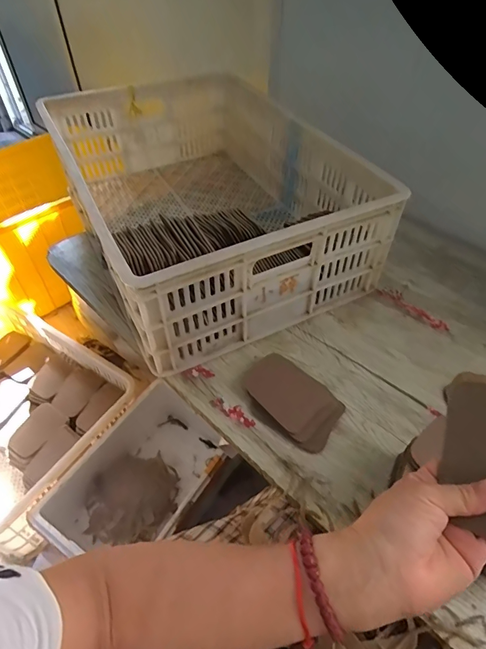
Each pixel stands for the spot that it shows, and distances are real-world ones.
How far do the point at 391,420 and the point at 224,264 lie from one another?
0.994 ft

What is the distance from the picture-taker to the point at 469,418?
1.051 feet

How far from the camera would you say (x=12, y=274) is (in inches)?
56.64

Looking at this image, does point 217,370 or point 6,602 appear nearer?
point 6,602

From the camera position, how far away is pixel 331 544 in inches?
10.95

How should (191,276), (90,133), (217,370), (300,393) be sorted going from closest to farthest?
(191,276)
(300,393)
(217,370)
(90,133)

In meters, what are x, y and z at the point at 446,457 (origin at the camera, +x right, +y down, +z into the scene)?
(0.163, 0.106, 0.324)

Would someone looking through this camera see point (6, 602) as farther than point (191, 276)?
No

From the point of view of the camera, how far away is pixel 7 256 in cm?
137.5

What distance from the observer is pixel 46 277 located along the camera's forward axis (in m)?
1.526

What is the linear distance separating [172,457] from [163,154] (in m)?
0.801

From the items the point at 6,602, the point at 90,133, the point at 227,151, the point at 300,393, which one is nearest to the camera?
the point at 6,602

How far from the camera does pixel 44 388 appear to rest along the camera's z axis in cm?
113.9

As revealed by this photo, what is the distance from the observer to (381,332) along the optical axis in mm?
652

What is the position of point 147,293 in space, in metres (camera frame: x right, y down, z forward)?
(-0.109, -0.036, 0.463)

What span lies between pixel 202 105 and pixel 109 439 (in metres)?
0.842

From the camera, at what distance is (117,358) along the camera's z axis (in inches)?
53.68

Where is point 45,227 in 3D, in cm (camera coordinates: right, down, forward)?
(-67.3, -33.0, 137.6)

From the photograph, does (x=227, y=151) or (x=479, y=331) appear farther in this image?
(x=227, y=151)

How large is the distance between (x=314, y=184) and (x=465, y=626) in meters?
0.689

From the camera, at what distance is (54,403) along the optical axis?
3.621ft

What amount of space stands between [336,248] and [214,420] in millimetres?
302

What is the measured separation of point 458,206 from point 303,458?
596 millimetres
